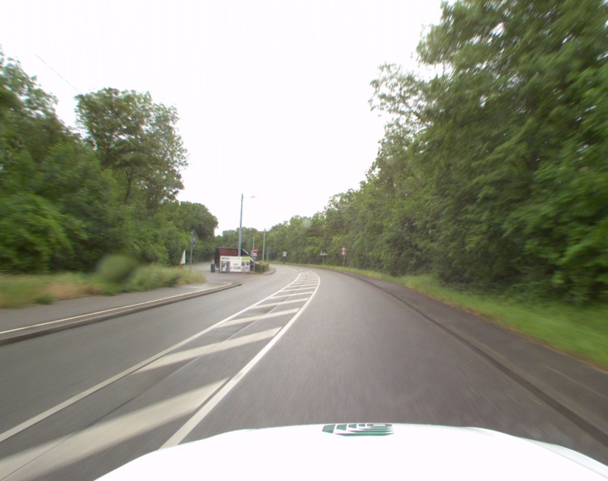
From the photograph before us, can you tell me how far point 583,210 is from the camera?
34.6 feet

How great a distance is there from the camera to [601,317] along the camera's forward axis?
30.6 feet

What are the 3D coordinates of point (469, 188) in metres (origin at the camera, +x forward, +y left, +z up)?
(15.50, -6.24, 1.89)

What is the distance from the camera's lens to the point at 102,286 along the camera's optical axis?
1783 centimetres

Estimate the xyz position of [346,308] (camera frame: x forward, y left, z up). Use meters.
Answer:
(14.17, -1.49, -2.27)

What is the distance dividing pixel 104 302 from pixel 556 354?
46.3 ft

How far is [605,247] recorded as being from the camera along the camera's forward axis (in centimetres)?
969

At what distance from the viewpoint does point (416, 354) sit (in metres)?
6.95

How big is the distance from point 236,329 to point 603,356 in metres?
7.39

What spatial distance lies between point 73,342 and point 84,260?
16.7 metres

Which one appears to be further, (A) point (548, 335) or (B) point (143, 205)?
(B) point (143, 205)

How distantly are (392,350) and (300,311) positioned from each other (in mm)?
6664

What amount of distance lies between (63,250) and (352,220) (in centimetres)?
5852

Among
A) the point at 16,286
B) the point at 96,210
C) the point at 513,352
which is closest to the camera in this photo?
the point at 513,352

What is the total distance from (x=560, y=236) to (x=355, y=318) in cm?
627

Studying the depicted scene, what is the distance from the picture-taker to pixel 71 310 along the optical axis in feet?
43.2

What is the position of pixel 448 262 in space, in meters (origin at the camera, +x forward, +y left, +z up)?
(20.59, -7.25, -1.09)

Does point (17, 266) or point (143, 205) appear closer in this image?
point (17, 266)

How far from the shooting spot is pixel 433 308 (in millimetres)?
12820

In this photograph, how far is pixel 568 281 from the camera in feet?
40.5

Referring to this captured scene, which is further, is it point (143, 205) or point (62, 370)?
point (143, 205)

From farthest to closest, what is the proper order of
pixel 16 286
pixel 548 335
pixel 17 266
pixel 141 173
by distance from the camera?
1. pixel 141 173
2. pixel 17 266
3. pixel 16 286
4. pixel 548 335

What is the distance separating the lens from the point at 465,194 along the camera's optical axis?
16.0 m
